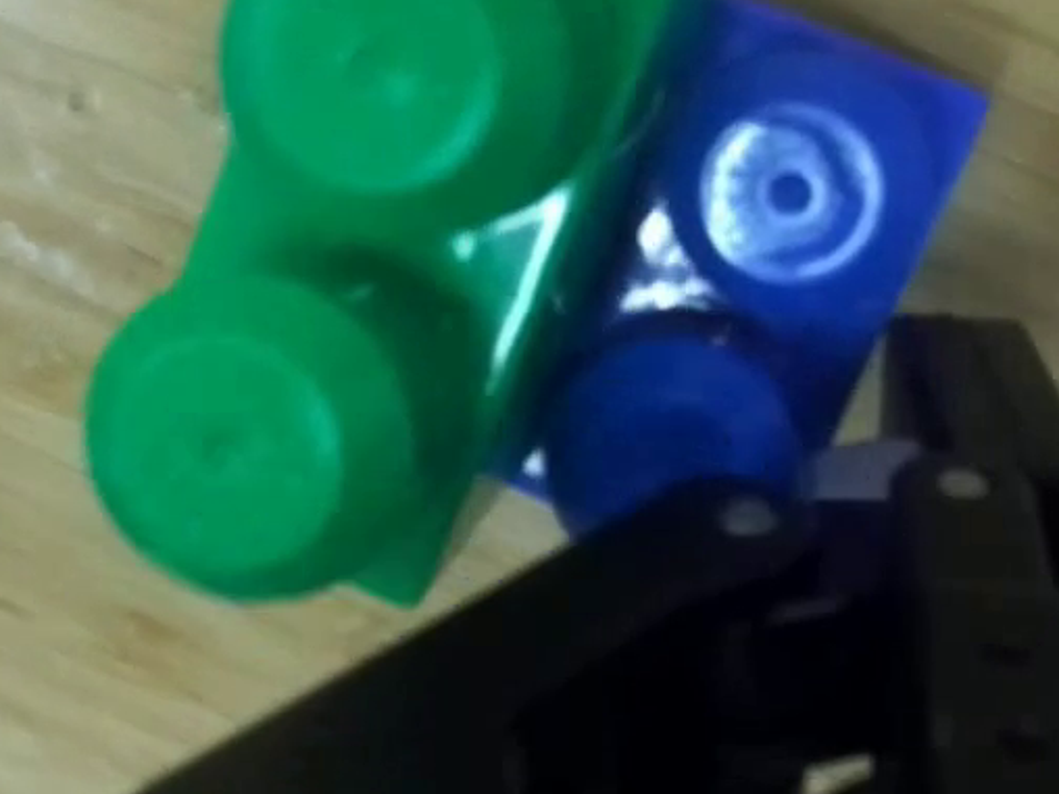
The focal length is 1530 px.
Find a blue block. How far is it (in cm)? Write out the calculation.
Location: (809, 142)
Edges: (623, 251), (874, 343)
Size in pixels = √((874 - 623)² + (343 - 251)²) = 267 px
True size ≈ 2.7 cm
Depth = focal length · true size / size in pixels = 1530 · 2.7 / 267 = 15.5 cm
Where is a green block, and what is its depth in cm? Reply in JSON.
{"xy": [447, 23], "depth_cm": 11.9}
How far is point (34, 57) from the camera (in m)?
0.215
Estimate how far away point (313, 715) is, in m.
0.096
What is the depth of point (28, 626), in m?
0.228
